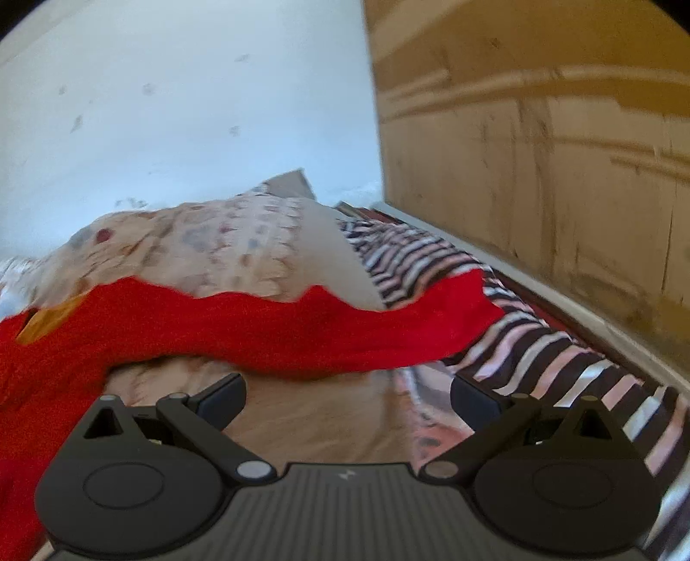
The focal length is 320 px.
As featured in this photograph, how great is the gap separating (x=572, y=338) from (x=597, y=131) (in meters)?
0.331

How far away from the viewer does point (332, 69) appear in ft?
3.474

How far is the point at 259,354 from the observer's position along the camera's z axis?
8.81 inches

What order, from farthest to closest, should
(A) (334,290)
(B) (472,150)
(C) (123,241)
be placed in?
1. (B) (472,150)
2. (C) (123,241)
3. (A) (334,290)

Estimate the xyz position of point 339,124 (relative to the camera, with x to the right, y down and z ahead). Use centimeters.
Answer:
(-3.9, -71.3, 116.2)

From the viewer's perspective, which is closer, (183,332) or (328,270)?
(183,332)

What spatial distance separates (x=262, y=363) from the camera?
21.8cm

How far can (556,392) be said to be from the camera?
18.7 centimetres

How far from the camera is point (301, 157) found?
3.911 ft

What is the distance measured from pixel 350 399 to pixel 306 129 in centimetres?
121.7

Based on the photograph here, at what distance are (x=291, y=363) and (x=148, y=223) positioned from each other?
508mm

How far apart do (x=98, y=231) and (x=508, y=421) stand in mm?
690

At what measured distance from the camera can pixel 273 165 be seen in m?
1.183

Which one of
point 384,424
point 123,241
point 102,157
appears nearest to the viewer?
point 384,424

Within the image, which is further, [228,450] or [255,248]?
[255,248]

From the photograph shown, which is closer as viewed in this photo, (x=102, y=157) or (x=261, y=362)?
(x=261, y=362)

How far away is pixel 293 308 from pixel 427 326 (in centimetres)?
11.2

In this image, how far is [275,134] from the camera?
1132 millimetres

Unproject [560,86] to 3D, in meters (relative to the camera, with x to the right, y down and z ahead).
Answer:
(0.334, -0.337, 0.337)

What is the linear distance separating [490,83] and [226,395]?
0.698m

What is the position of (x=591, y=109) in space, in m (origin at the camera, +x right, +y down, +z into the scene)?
(0.351, -0.275, 0.299)

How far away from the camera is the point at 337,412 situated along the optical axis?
0.630 ft

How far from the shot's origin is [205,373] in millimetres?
219
